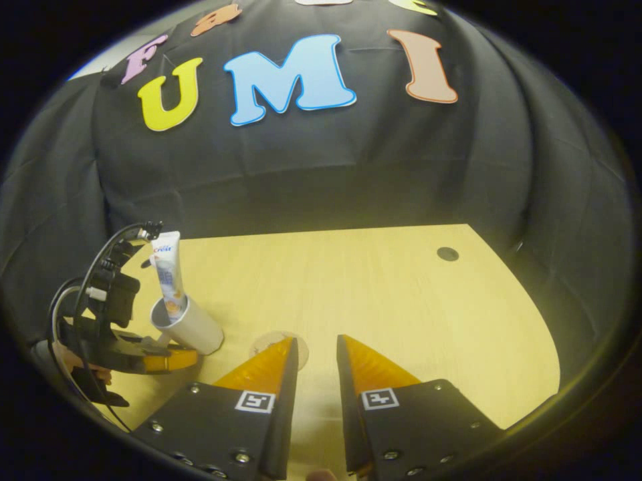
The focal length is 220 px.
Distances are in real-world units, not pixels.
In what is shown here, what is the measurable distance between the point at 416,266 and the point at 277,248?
33.1 centimetres

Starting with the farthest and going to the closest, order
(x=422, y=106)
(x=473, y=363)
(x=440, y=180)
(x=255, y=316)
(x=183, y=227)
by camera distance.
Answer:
(x=183, y=227) > (x=440, y=180) > (x=422, y=106) > (x=255, y=316) > (x=473, y=363)

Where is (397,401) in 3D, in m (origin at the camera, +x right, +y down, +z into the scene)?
(0.033, 0.075, 0.060)

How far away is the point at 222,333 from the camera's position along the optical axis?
29.0 centimetres

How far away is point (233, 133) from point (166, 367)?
634 mm

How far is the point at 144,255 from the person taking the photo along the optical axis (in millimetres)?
541

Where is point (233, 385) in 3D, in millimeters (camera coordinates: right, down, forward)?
(-44, 82, 78)

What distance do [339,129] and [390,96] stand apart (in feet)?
0.551

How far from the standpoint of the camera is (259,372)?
3.72 inches

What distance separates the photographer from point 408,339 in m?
0.266

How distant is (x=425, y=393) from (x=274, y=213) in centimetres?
61.6

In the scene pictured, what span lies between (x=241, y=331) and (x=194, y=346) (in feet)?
0.285

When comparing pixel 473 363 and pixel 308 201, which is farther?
pixel 308 201

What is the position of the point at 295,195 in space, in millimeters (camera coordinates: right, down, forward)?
(-71, -143, 583)

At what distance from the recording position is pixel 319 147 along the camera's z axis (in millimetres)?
501

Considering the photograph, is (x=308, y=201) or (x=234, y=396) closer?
(x=234, y=396)

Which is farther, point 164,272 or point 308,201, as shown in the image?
point 308,201

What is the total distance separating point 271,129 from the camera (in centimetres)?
49.8

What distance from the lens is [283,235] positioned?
0.589 metres

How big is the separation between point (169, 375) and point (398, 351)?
0.358m

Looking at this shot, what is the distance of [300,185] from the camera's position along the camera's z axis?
56.6cm

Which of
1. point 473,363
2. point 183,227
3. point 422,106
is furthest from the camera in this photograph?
point 183,227

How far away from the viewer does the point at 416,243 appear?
0.487 m
